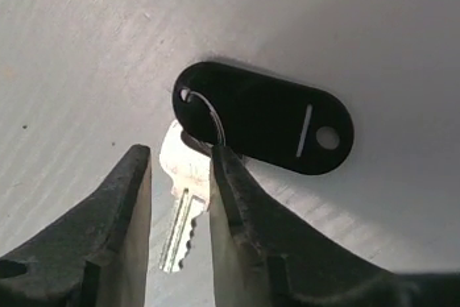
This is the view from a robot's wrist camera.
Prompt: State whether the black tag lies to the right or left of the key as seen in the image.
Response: Right.

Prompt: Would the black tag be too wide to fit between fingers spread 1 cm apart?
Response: Yes.

